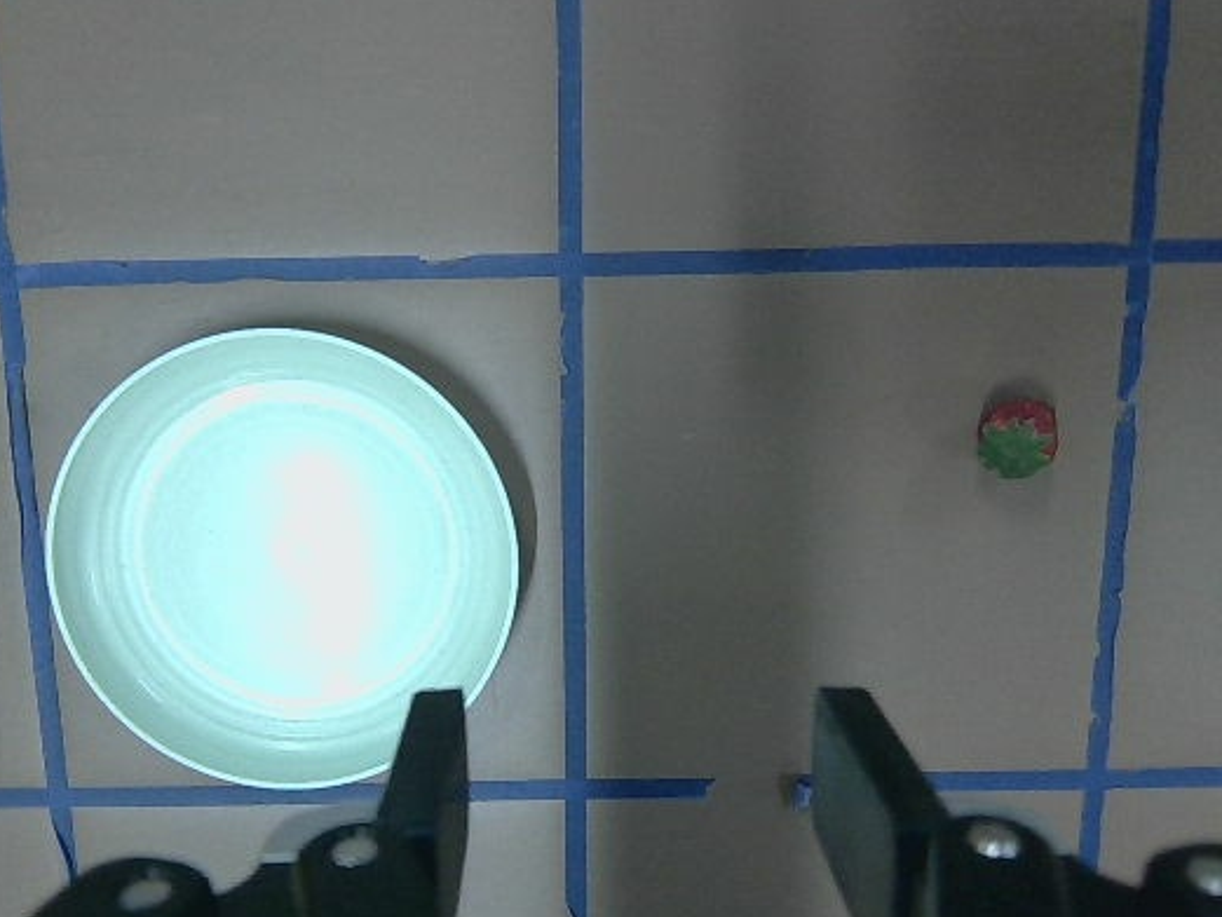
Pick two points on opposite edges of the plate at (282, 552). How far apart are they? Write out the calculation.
Physical size ≈ 19.8 cm
Opposite edges: (99, 697), (458, 413)
Size in the image = √((458 - 99)² + (697 - 413)²) = 458 px
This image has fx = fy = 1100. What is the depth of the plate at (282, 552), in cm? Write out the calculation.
Depth = focal length · physical size / size in the image = 1100 · 19.8 / 458 = 47.6 cm
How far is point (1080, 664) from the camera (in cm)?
49.3
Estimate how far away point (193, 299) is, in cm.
46.1
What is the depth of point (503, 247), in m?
0.46
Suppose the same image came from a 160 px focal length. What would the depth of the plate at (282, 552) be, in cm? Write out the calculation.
Depth = focal length · physical size / size in the image = 160 · 19.8 / 458 = 6.9 cm
